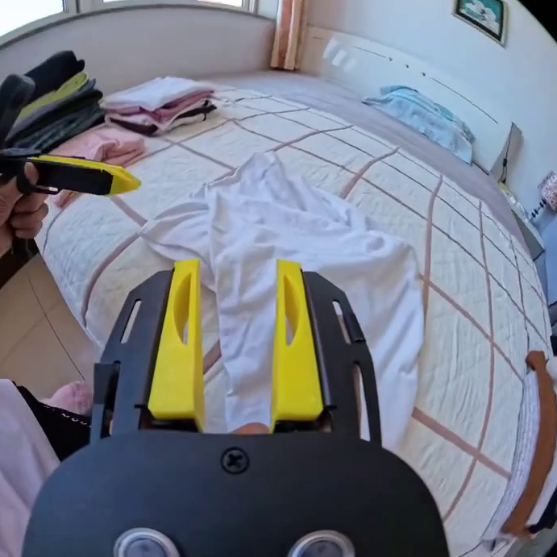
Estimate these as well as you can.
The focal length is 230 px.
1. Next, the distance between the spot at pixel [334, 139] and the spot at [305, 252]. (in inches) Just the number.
19.6
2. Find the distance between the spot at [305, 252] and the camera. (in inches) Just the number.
11.3
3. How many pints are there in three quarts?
There are six pints in three quarts.
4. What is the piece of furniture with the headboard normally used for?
It is normally used for sleeping or resting on.
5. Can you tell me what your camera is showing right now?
My view shows a white garment spread on a bed with a checked quilted cover, stacks of folded clothes near the window, and black and yellow grippers in front.
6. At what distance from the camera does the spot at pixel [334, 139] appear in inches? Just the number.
23.2
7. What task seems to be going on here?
Someone seems to be folding clothes using hand-held grippers.
